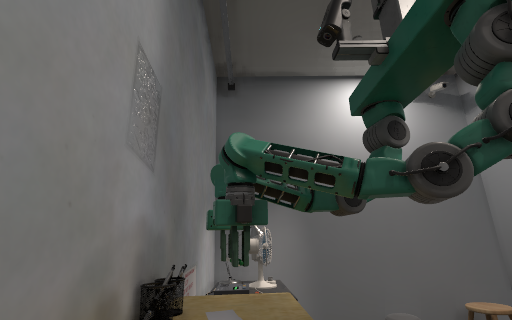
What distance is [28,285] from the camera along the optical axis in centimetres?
36.5

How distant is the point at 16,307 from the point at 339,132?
2.695m

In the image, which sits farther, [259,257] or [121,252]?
[259,257]

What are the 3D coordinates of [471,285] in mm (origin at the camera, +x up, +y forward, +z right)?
(-1063, 2387, 1826)

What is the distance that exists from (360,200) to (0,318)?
0.805m

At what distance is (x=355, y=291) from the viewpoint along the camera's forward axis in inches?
92.46

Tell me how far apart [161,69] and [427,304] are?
8.799 ft

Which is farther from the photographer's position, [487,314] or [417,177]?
[487,314]

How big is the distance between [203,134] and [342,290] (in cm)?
171.5

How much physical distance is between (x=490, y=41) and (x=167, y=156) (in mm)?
925

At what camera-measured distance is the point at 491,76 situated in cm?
51.0

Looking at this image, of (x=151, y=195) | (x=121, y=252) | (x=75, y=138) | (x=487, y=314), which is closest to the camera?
(x=75, y=138)

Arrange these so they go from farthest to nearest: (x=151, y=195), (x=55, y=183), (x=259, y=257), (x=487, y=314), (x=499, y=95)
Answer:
(x=487, y=314), (x=259, y=257), (x=151, y=195), (x=499, y=95), (x=55, y=183)

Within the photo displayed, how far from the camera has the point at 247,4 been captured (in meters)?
2.037

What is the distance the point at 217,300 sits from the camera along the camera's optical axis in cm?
100.4

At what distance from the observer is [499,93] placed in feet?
1.638

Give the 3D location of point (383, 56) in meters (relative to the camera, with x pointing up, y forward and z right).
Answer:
(0.294, 0.802, 0.363)

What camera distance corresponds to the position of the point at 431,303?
2.338 meters

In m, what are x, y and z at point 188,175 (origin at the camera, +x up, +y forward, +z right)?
(-0.076, 1.386, -0.332)

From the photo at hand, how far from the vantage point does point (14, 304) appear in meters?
0.342

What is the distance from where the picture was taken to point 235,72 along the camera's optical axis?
2.835m

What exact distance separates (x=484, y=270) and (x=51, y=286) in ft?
10.261

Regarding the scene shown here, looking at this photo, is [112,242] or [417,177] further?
[112,242]
